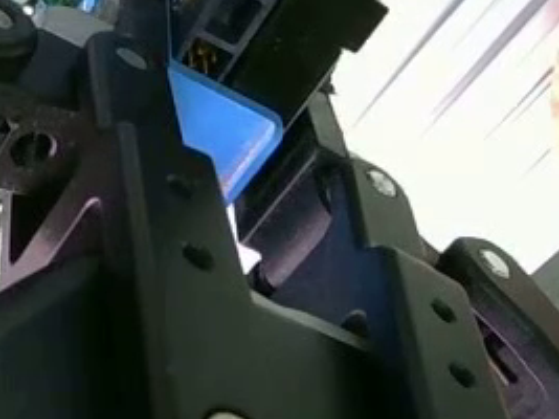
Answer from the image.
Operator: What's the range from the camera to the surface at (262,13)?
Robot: 123 mm
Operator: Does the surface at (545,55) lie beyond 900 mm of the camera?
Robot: No
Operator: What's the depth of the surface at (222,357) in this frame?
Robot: 75 mm
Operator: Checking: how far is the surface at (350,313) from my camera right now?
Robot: 106 mm
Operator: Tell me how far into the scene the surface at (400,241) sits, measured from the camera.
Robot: 117 mm
